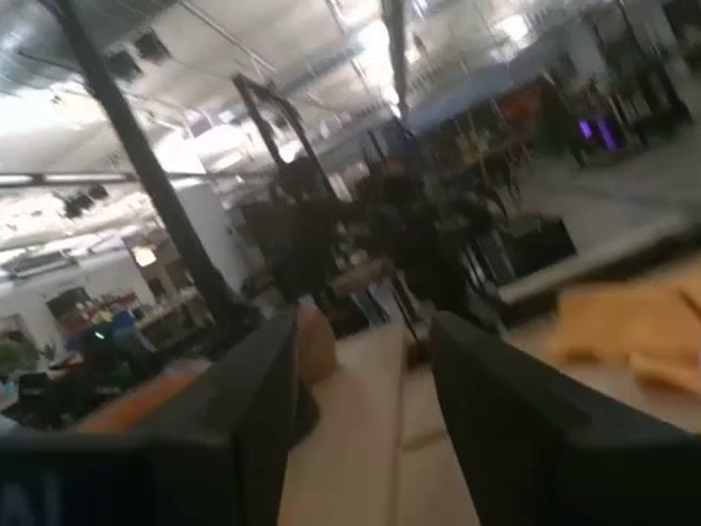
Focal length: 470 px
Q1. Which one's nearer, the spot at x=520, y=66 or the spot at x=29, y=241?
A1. The spot at x=29, y=241

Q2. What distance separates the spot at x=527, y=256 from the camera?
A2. Roughly 2.35 meters

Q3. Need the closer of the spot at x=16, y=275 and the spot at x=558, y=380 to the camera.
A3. The spot at x=558, y=380

